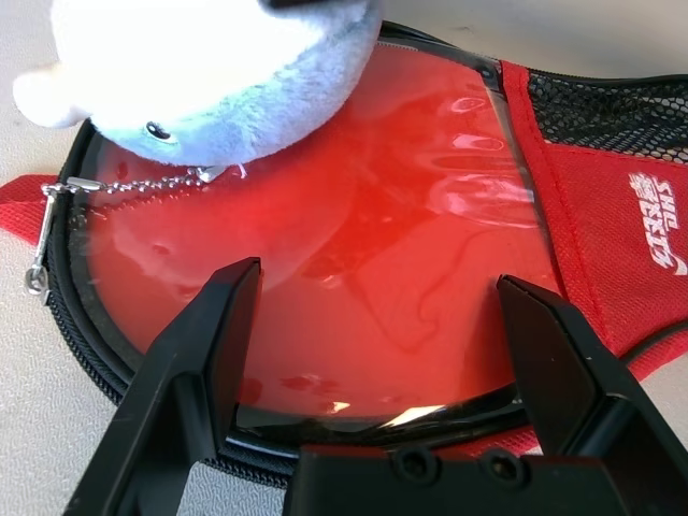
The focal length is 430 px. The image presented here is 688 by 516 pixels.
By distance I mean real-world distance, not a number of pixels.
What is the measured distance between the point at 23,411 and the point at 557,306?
151 millimetres

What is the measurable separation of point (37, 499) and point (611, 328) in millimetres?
170

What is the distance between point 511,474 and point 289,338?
0.079 metres

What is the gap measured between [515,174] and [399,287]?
0.065m

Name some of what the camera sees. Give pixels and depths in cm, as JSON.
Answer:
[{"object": "ping-pong paddle", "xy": [355, 259], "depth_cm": 13.8}]

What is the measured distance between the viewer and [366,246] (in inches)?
5.53

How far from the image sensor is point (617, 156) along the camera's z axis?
158 mm

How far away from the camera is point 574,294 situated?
13.4cm

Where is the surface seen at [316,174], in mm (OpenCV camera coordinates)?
(-10, -30, 151)

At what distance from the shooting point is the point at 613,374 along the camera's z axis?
8.1 cm

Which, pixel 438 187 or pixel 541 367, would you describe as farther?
pixel 438 187

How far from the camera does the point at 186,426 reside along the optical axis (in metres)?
0.080

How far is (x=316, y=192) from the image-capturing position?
0.148m

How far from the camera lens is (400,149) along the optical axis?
6.21 inches

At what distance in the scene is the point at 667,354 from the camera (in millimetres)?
127

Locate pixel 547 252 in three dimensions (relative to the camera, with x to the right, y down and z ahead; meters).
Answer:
(0.069, -0.003, 0.144)

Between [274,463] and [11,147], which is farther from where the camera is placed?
[11,147]
